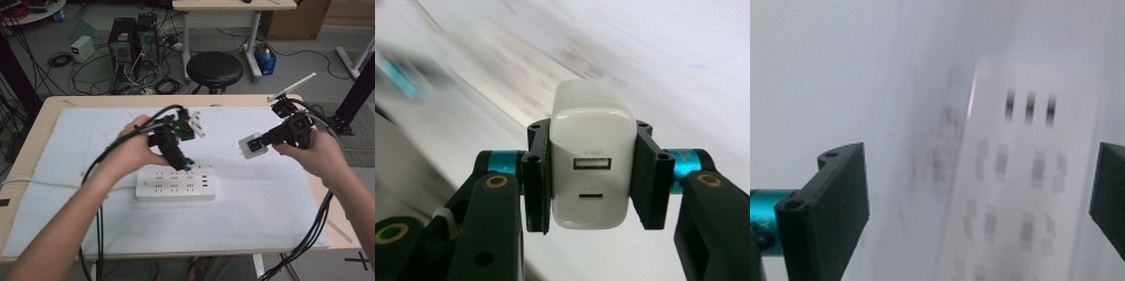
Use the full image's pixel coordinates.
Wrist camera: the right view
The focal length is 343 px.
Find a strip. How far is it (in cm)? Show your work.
Position in the image: (1010, 210)
Opposite edges: (950, 201), (1075, 224)
Span in the image = sqrt((1075 - 950)**2 + (224 - 201)**2) = 127 px
Actual span ~ 8.8 cm
Distance = focal length * actual span / span in the image = 343 * 8.8 / 127 = 23.8 cm
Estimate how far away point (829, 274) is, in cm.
8.4
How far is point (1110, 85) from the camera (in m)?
0.26
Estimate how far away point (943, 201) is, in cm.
28.1
